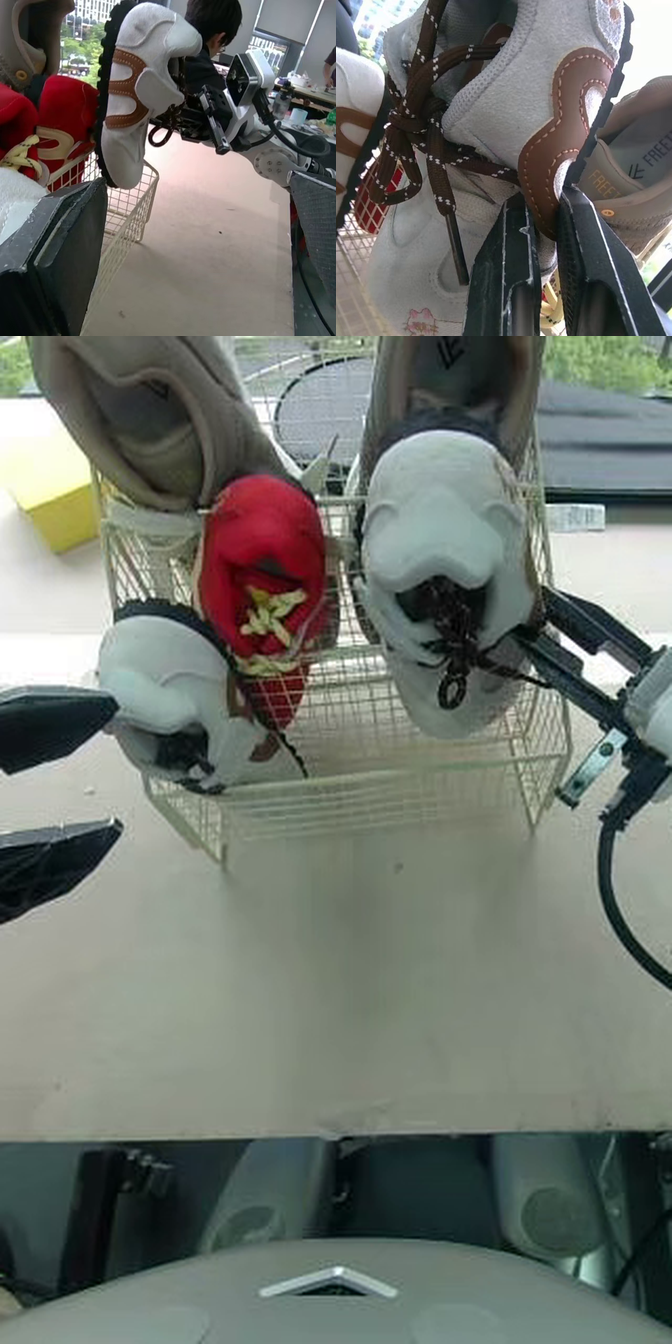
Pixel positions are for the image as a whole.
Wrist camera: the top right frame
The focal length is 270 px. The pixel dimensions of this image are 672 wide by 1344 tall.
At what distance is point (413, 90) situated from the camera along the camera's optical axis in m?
0.09

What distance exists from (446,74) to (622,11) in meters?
0.06

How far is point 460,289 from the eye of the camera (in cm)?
10.1

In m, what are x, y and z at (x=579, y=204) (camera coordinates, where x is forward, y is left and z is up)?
(0.078, -0.022, -0.010)

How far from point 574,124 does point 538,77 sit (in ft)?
0.05

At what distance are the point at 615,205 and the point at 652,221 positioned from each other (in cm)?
3.3

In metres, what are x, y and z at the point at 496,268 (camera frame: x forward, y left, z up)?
(0.062, 0.002, -0.023)

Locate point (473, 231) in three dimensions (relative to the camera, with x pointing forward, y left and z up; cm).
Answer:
(10.0, 1.1, -2.3)

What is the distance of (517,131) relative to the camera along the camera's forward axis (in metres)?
0.07

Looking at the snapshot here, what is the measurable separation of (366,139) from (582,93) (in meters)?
0.19

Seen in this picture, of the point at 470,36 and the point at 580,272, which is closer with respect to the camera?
the point at 580,272

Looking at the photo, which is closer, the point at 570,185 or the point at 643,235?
the point at 570,185

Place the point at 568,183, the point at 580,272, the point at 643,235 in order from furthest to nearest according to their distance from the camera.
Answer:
the point at 643,235
the point at 568,183
the point at 580,272

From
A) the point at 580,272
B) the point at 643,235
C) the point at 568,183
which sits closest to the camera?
the point at 580,272

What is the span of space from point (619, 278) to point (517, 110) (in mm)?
48

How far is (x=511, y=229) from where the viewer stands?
69 mm

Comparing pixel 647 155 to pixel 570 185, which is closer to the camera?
pixel 570 185

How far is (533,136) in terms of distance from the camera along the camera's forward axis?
7.5 cm

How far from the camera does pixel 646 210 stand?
0.553 ft

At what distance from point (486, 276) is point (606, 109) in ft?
0.24

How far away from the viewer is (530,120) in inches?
2.92

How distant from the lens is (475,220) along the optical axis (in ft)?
0.32

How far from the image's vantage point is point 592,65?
0.07m
